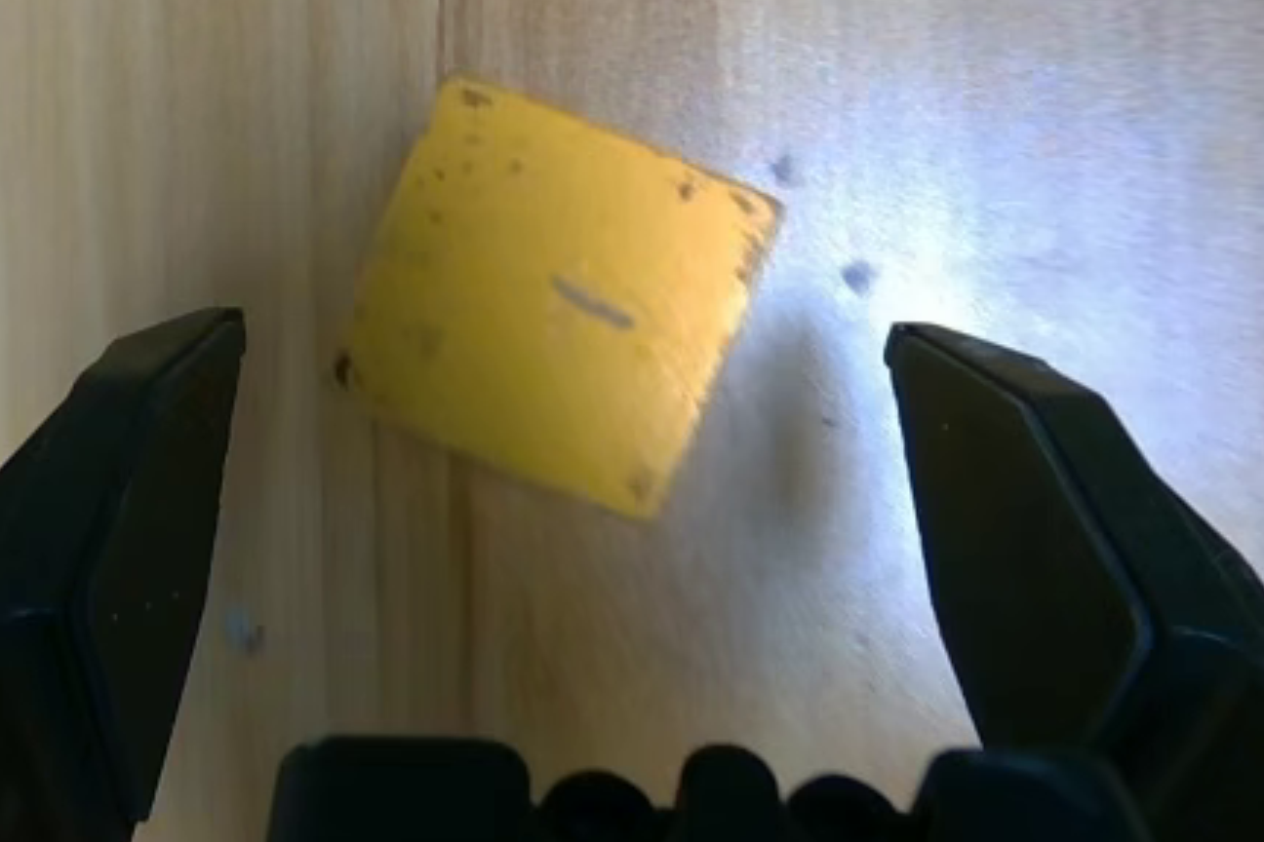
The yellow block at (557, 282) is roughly 4.0 cm across.
